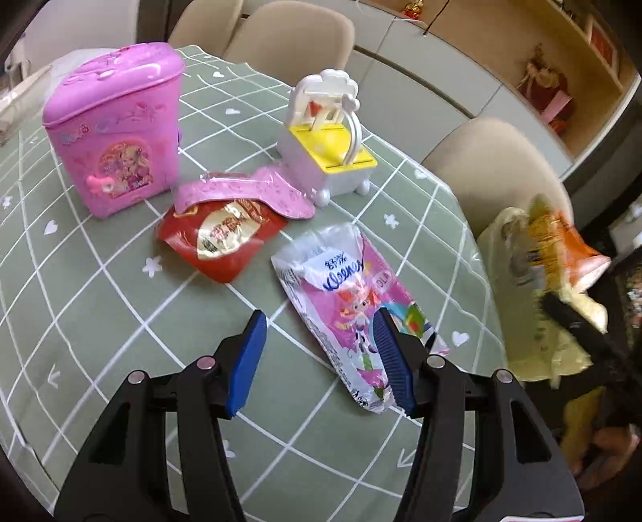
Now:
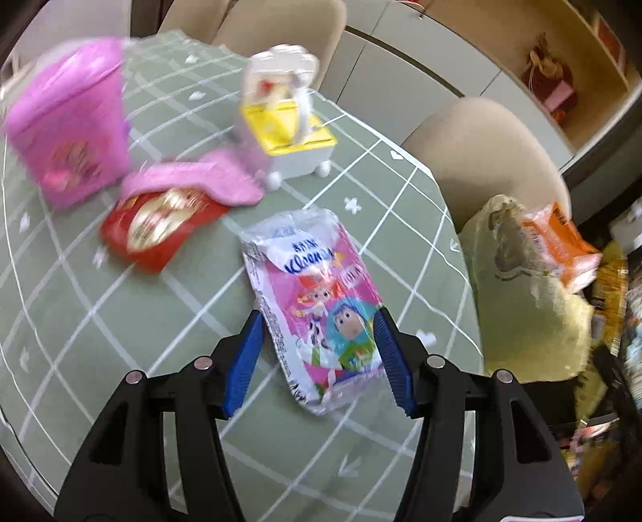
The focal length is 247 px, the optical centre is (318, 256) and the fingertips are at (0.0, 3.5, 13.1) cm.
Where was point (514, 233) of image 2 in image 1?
[525, 242]
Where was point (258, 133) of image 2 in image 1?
[310, 151]
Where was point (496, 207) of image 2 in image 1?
[507, 219]
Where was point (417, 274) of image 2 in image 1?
[449, 282]
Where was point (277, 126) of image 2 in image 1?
[325, 146]
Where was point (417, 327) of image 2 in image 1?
[453, 329]
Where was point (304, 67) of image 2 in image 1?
[350, 92]
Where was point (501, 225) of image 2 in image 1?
[512, 235]
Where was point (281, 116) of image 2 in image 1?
[326, 136]
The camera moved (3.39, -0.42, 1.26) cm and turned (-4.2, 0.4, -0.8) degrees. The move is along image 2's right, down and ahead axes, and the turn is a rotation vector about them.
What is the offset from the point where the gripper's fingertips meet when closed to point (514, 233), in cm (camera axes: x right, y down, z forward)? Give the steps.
Match in image 1: (525, 242)
Lens distortion: too large to triangulate
Depth: about 20.1 cm
Right of the camera: about 20.8 cm
Down from the camera: about -2.4 cm
Offset = (right, down, depth) - fingertips = (20.8, -2.4, 20.1) - (0.0, 3.5, 13.1) = (20.8, -5.9, 7.0) cm
Would the fingertips close on that exact spot? no
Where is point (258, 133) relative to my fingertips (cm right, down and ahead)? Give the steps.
Match in image 1: (310, 151)
Lens distortion: too large to triangulate
Depth: about 14.4 cm
Right of the camera: about -4.0 cm
Down from the camera: about -8.1 cm
Offset = (right, down, depth) - fingertips = (-4.0, -8.1, 14.4) - (0.0, 3.5, 13.1) = (-4.0, -11.6, 1.3) cm
Would the fingertips close on that exact spot? no
